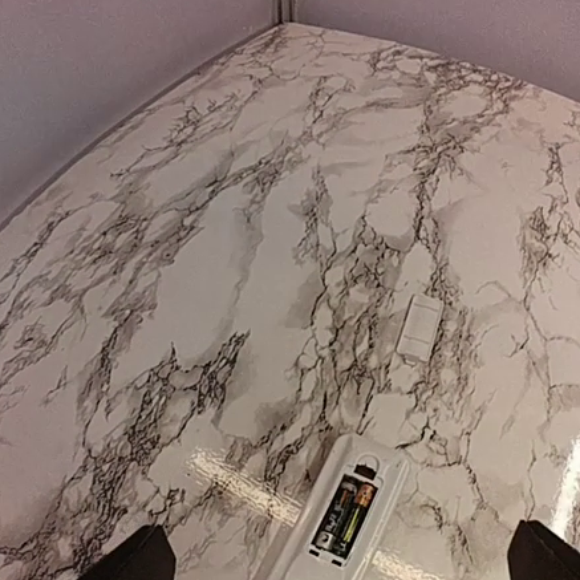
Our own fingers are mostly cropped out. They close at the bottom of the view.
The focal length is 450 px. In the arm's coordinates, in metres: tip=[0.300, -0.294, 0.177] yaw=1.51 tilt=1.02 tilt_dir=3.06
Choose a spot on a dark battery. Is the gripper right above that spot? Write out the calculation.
Dark battery: pixel (344, 498)
Where the gripper would land: (337, 576)
Gap right in the picture ≈ 0.005 m
Gap up in the picture ≈ 0.044 m
Picture right, in the arm's axes = (cos(yaw), sin(yaw)) = (cos(1.51), sin(1.51)) = (0.061, 0.998)
Picture up, in the arm's axes = (-sin(yaw), cos(yaw)) = (-0.998, 0.061)
Move = gap right × picture right + gap up × picture up = 0.005 × (0.061, 0.998) + 0.044 × (-0.998, 0.061) = (-0.044, 0.008) m
New position = tip + move = (0.300, -0.294) + (-0.044, 0.008) = (0.256, -0.286) m
Length of the move = √((-0.044)² + 0.008²) = 0.045 m
Lined up (within 0.02 m)? 0.045 ≥ 0.02, so no
